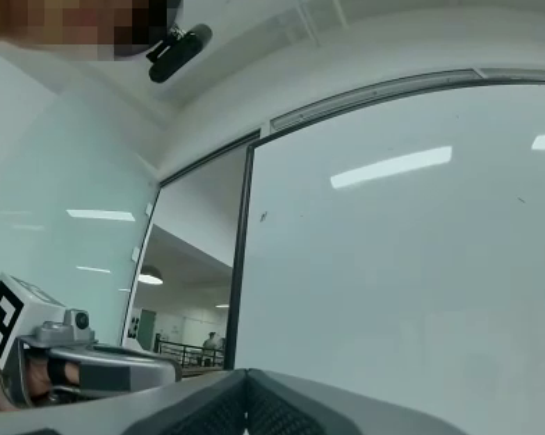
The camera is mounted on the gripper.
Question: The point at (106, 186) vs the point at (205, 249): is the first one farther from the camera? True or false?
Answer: False.

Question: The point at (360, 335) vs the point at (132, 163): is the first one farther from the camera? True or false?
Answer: False.

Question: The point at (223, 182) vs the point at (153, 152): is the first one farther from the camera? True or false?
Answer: True.

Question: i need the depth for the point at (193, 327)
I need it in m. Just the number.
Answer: 2.71

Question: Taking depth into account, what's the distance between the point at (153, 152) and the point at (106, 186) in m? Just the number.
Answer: 0.75

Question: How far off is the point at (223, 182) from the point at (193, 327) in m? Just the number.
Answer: 2.17

